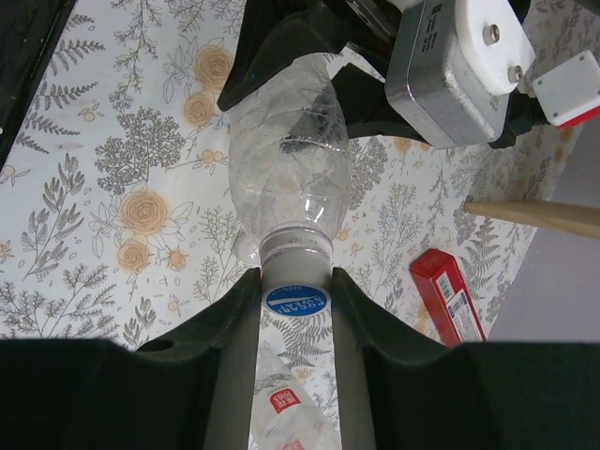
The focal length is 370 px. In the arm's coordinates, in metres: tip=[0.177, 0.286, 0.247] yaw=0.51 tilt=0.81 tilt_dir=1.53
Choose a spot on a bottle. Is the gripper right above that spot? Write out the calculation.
Bottle: at (291, 175)
Where the gripper would land: (296, 276)
Error right in the image ≈ 0.007 m
Error up in the image ≈ 0.040 m
Image right, in the arm's axes = (cos(yaw), sin(yaw)) = (cos(0.51), sin(0.51)) = (0.873, 0.488)
Image up, in the arm's axes = (-sin(yaw), cos(yaw)) = (-0.488, 0.873)
Move = error right · image right + error up · image up = 0.007 · (0.873, 0.488) + 0.040 · (-0.488, 0.873) = (-0.013, 0.038) m
New position = tip + move = (0.177, 0.286) + (-0.013, 0.038) = (0.164, 0.324) m
Length of the move = √((-0.013)² + 0.038²) = 0.040 m
Lined up (within 0.02 m)? 0.040 ≥ 0.02, so no
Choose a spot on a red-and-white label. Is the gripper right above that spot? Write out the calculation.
Red-and-white label: at (282, 398)
Where the gripper would land: (296, 276)
Error right in the image ≈ 0.060 m (measured in the arm's xy plane; from this camera angle, the point appears left of the landing spot)
Error up in the image ≈ -0.172 m
Image right, in the arm's axes = (cos(yaw), sin(yaw)) = (cos(0.51), sin(0.51)) = (0.873, 0.488)
Image up, in the arm's axes = (-sin(yaw), cos(yaw)) = (-0.488, 0.873)
Move = error right · image right + error up · image up = 0.060 · (0.873, 0.488) + (-0.172) · (-0.488, 0.873) = (0.136, -0.121) m
New position = tip + move = (0.177, 0.286) + (0.136, -0.121) = (0.313, 0.165) m
Length of the move = √(0.136² + (-0.121)²) = 0.182 m
Lined up (within 0.02 m)? 0.182 ≥ 0.02, so no
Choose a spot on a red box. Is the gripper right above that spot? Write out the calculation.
Red box: at (436, 274)
Where the gripper would land: (296, 276)
Error right in the image ≈ 0.303 m
Error up in the image ≈ -0.105 m
Image right, in the arm's axes = (cos(yaw), sin(yaw)) = (cos(0.51), sin(0.51)) = (0.873, 0.488)
Image up, in the arm's axes = (-sin(yaw), cos(yaw)) = (-0.488, 0.873)
Move = error right · image right + error up · image up = 0.303 · (0.873, 0.488) + (-0.105) · (-0.488, 0.873) = (0.316, 0.056) m
New position = tip + move = (0.177, 0.286) + (0.316, 0.056) = (0.493, 0.342) m
Length of the move = √(0.316² + 0.056²) = 0.321 m
Lined up (within 0.02 m)? 0.321 ≥ 0.02, so no
